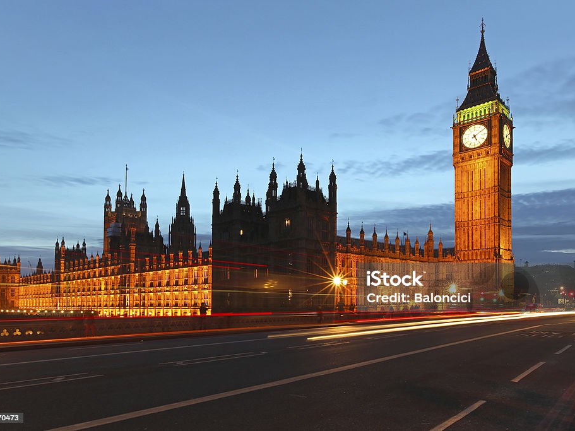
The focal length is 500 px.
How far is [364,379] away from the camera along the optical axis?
44.0 ft

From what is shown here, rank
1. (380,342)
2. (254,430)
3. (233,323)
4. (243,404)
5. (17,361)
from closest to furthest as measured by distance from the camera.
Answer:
(254,430)
(243,404)
(17,361)
(380,342)
(233,323)

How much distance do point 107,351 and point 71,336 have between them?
7.35 meters

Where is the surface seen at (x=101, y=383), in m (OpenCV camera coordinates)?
(-4.60, 4.16, 12.38)

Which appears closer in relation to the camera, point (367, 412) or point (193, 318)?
point (367, 412)

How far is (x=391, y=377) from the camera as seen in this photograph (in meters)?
13.8

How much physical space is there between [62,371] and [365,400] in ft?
29.0

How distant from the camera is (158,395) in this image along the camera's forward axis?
11.0 m

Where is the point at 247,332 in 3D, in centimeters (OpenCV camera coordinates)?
(-267, 787, 3356)

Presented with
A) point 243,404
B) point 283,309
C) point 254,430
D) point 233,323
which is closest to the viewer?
point 254,430

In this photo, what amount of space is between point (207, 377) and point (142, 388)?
2.16 metres

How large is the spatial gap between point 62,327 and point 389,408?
69.1 feet

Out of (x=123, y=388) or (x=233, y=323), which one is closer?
(x=123, y=388)

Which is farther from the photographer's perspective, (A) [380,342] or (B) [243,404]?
(A) [380,342]

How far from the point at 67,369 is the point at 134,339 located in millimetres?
11429

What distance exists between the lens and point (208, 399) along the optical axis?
35.0 ft

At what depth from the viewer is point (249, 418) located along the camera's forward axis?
9.16m

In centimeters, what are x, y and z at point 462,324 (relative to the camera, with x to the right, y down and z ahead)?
(1503, 943, 4270)

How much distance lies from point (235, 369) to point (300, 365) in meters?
2.23

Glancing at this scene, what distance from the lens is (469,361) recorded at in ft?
57.3

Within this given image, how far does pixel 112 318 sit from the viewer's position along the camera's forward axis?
28207mm

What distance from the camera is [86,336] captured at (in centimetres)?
2677

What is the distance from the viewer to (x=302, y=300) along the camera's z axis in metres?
79.3
